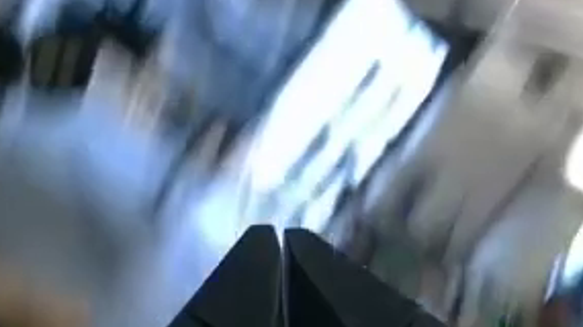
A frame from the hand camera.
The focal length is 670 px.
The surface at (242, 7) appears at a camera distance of 259 cm.
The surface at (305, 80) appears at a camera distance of 270 cm.
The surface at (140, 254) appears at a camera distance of 237 cm.
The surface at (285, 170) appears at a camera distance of 269 cm.
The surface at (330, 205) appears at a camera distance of 274 cm.
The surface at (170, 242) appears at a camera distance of 244 cm.
